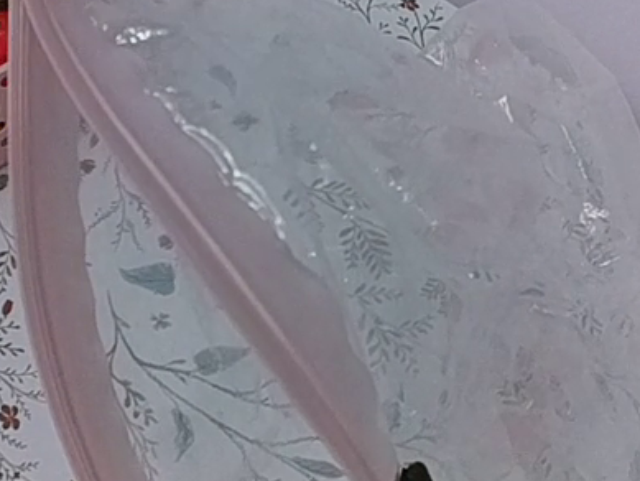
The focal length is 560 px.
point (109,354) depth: 28.7 centimeters
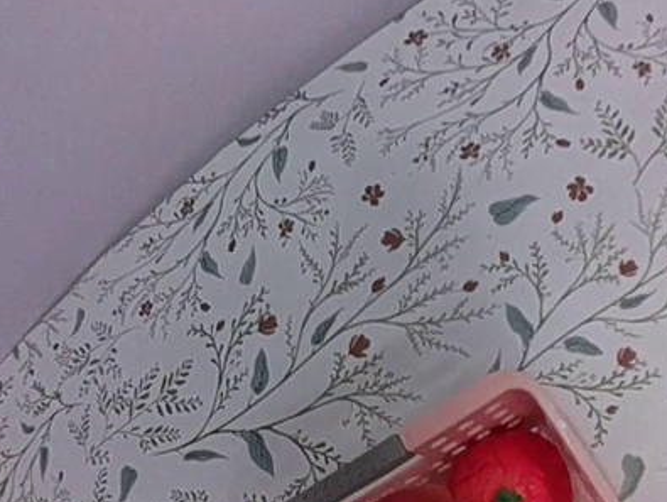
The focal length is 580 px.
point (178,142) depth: 48.2 centimeters
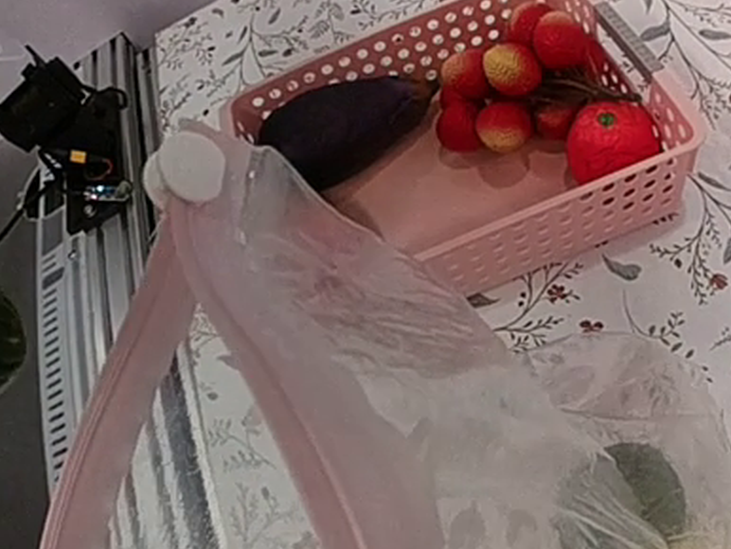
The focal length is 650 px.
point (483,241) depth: 36.7 centimeters
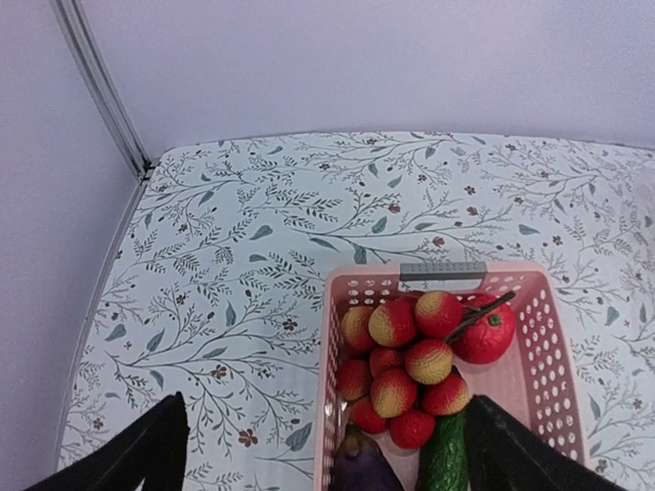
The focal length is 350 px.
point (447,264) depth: 29.4 centimeters
